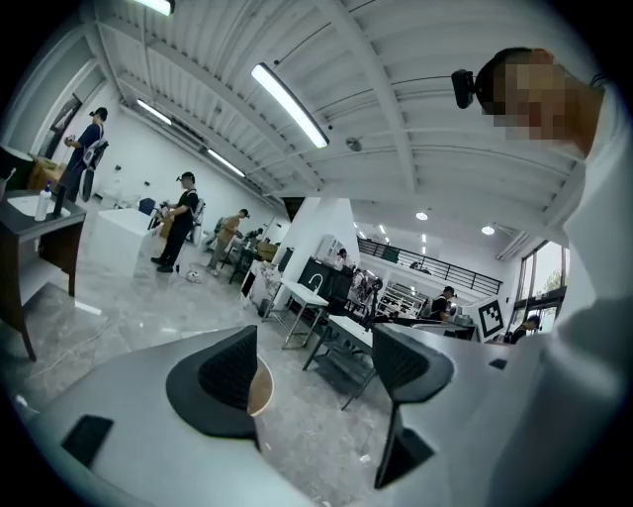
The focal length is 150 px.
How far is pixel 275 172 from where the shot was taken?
12.366 feet

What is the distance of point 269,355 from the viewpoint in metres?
1.574

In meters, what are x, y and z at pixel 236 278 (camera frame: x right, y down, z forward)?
(-2.157, 0.661, 3.713)

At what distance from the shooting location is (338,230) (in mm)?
4717

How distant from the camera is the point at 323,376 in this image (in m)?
1.591

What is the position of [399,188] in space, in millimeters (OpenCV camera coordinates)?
(1298, -1038, 2067)

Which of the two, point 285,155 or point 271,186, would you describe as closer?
point 285,155

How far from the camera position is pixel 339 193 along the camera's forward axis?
111.47 inches

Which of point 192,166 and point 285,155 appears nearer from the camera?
point 285,155

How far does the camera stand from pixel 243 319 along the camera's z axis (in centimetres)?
208.8

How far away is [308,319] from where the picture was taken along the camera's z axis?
2.562 meters

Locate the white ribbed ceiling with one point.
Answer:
(416, 59)

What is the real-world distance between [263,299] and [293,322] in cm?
71.2

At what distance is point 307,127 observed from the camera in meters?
1.453

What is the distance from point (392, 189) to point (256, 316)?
3.112 m

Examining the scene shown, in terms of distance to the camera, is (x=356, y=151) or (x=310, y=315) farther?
(x=310, y=315)

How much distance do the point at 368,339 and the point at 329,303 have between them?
95.7 cm

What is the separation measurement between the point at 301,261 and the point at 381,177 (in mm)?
2091
